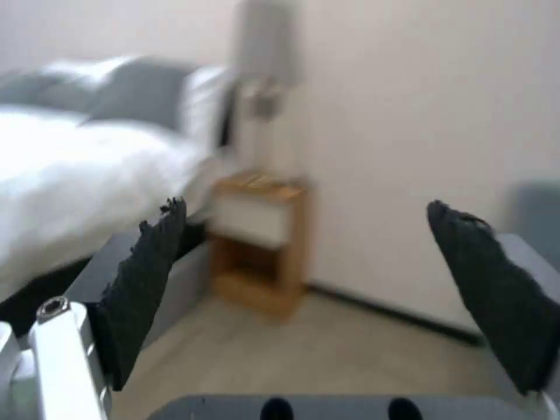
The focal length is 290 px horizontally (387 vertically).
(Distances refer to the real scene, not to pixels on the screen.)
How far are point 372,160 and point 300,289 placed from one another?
23.16 inches

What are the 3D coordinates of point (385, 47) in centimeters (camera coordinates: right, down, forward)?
(46.5, -54.2, 125.1)

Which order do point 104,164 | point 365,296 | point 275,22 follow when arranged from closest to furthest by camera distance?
point 104,164 < point 275,22 < point 365,296

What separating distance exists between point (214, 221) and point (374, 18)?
3.261ft

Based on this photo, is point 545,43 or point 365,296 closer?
point 545,43

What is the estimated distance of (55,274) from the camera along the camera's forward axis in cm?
78.7

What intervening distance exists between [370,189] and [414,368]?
0.601m

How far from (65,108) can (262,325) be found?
1.174 m

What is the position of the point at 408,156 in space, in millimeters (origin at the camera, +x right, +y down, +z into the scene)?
(569, -182, 1267)

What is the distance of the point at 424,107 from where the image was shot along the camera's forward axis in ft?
3.989

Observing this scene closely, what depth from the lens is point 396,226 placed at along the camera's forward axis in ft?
4.331

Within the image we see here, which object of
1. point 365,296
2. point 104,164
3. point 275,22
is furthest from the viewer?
point 365,296

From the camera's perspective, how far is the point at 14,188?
0.667 m

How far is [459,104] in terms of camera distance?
45.75 inches

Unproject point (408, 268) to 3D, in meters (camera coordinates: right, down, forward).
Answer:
(0.594, 0.202, 1.317)

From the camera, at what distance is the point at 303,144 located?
4.818 feet

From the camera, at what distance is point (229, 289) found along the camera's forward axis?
1.372 metres

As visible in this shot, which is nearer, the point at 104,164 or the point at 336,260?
the point at 104,164

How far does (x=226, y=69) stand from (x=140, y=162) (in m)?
0.740

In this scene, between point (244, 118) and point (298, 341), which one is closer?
point (298, 341)

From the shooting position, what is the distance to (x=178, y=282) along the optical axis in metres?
1.181

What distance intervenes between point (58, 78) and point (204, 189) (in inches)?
31.06

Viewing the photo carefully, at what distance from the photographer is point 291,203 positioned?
1.208m
